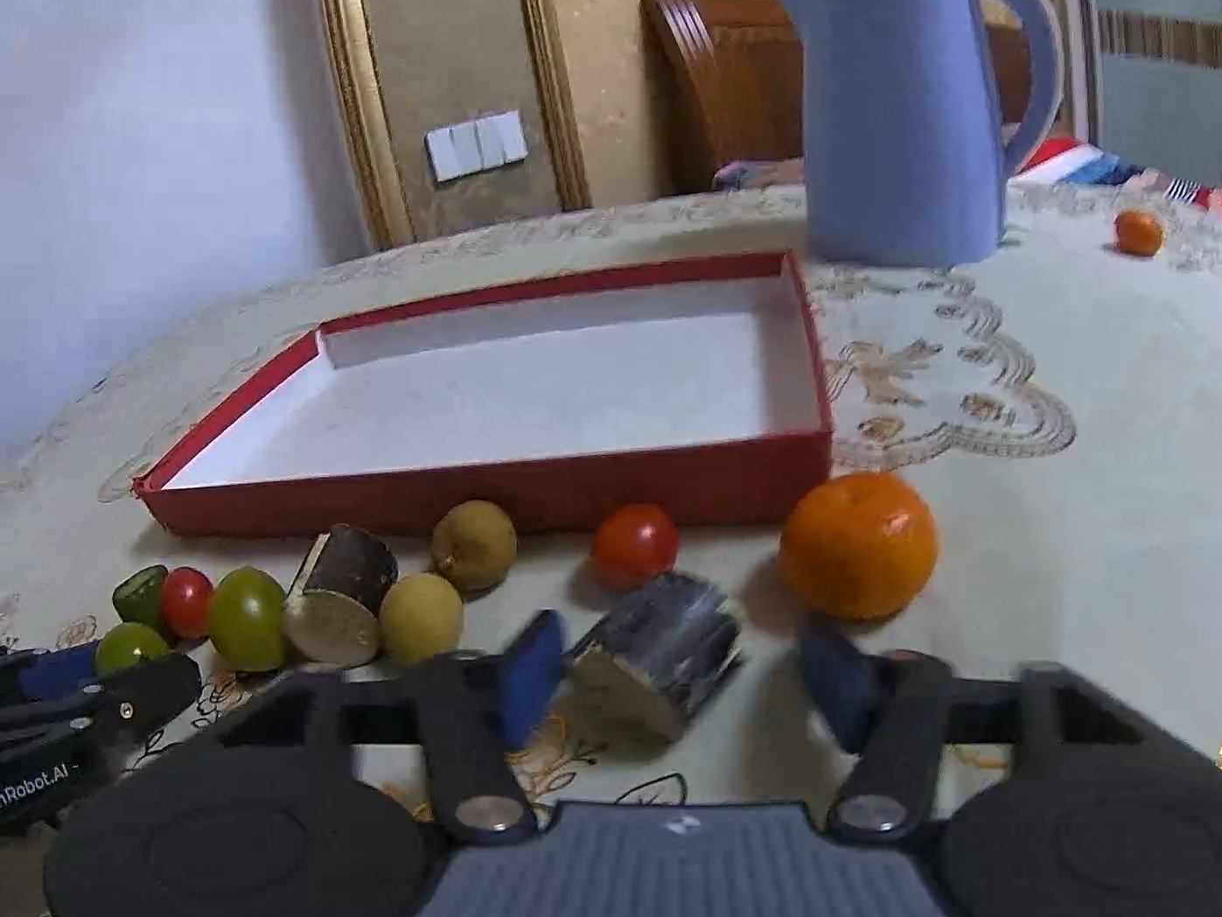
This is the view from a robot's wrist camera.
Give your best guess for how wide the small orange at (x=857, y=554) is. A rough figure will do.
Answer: 42 millimetres
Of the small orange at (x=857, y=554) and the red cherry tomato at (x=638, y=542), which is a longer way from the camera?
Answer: the red cherry tomato
